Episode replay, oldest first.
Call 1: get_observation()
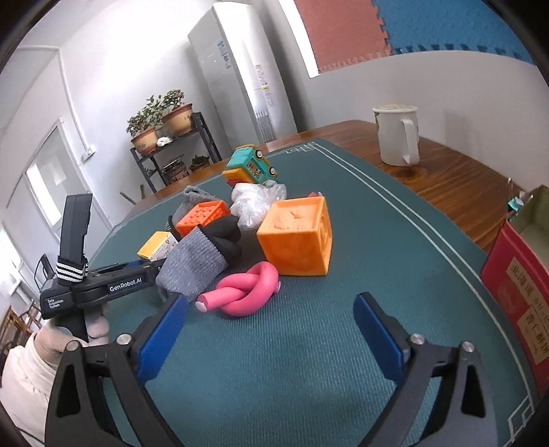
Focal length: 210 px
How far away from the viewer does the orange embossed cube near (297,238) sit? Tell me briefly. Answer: 16.9 cm from the camera.
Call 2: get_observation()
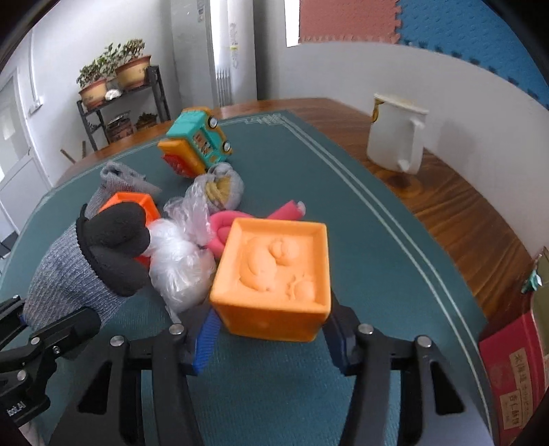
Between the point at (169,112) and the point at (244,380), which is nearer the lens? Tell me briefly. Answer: Going with the point at (244,380).
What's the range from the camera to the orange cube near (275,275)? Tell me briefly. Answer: Around 9.9 cm.
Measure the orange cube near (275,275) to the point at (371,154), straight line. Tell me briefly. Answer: Somewhere around 26.3 cm.
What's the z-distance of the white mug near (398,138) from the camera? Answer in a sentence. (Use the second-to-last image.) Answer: The depth is 26.9 cm.
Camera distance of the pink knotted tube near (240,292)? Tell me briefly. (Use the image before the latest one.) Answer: Maybe 18.2 cm.
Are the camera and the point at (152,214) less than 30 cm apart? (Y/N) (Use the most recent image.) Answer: Y
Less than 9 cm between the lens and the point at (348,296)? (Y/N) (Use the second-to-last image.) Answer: N
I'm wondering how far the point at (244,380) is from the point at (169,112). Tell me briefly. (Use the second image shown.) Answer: approx 171.6 cm
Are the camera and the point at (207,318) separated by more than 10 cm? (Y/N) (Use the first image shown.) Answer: Y
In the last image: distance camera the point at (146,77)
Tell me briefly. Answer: About 86.1 cm from the camera.
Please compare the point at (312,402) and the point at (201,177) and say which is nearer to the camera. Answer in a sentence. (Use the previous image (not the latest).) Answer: The point at (312,402) sits closer.
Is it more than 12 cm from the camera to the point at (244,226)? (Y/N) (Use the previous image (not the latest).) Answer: Y
